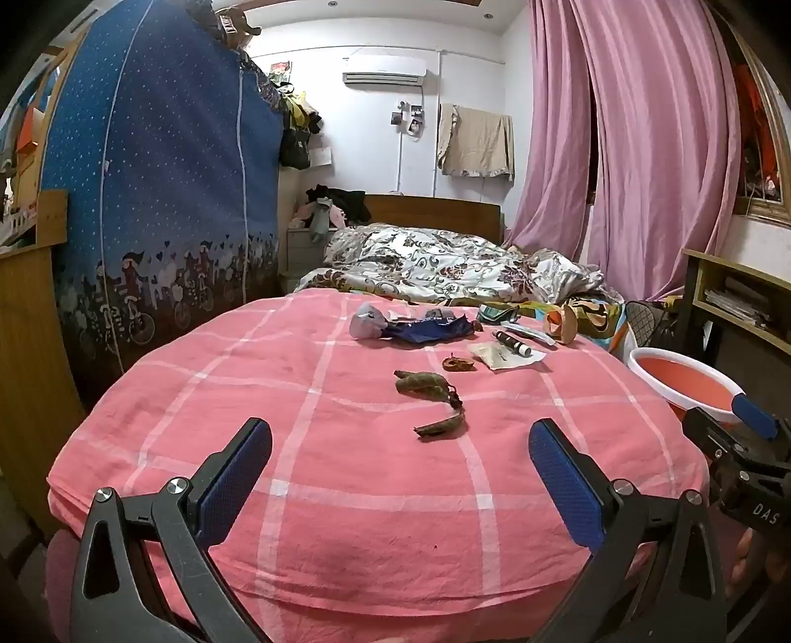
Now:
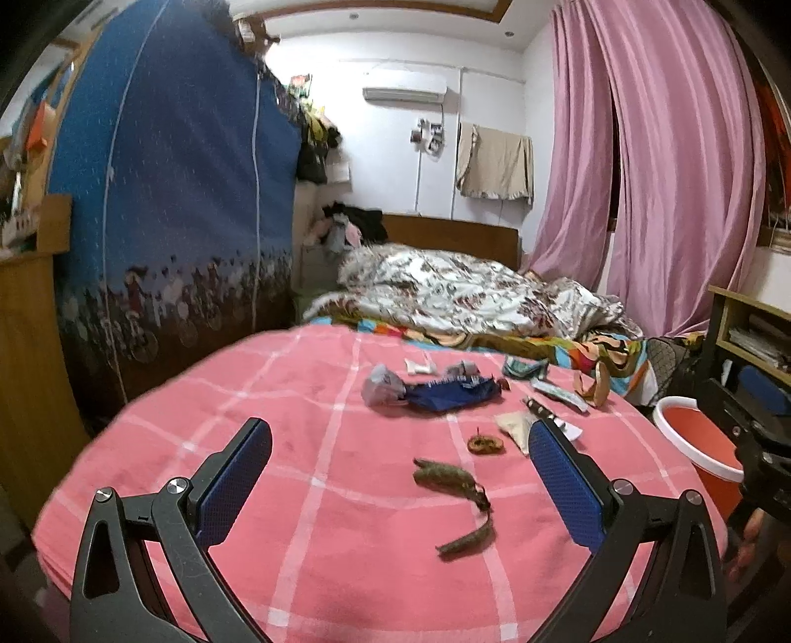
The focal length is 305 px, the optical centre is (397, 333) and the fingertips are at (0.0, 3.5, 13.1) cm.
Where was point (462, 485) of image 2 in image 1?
[436, 387]
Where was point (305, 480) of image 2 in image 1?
[303, 389]
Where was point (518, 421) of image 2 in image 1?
[488, 347]
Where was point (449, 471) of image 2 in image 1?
[425, 376]
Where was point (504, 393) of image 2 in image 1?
[477, 333]
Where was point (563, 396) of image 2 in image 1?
[531, 333]
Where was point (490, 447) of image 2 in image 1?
[462, 365]
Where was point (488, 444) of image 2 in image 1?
[460, 363]
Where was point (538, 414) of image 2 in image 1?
[506, 344]
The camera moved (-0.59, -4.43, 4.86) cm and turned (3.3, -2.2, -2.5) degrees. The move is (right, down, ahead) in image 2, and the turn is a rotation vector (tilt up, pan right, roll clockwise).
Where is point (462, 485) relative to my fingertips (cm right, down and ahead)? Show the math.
Same point in image 1: (436, 387)
Lens distortion: too large to triangulate
Depth ≈ 18.9 cm
Right of the camera ≈ 4.5 cm
Down from the camera ≈ 10.5 cm
Offset = (right, down, depth) - fingertips = (4.5, 10.5, 18.9) - (0.0, 3.5, 13.1) = (4.5, 7.0, 5.8) cm
Between the fingers? no
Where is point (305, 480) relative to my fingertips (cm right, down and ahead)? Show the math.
Same point in image 1: (303, 389)
Lens distortion: too large to triangulate
Depth ≈ 18.3 cm
Right of the camera ≈ -6.2 cm
Down from the camera ≈ 10.0 cm
Offset = (right, down, depth) - fingertips = (-6.2, 10.0, 18.3) - (0.0, 3.5, 13.1) = (-6.2, 6.5, 5.2) cm
Between the fingers? no
